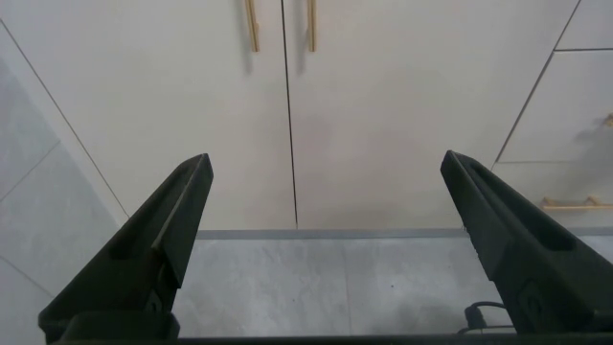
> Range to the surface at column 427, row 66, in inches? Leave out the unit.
19.1
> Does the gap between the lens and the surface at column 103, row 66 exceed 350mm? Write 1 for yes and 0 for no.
1
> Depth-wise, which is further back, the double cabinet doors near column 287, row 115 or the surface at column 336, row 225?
surface at column 336, row 225
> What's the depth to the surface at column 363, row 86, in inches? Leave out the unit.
20.1
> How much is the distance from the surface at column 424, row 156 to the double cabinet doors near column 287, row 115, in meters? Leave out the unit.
0.278
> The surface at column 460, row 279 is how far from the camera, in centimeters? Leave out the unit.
77.1
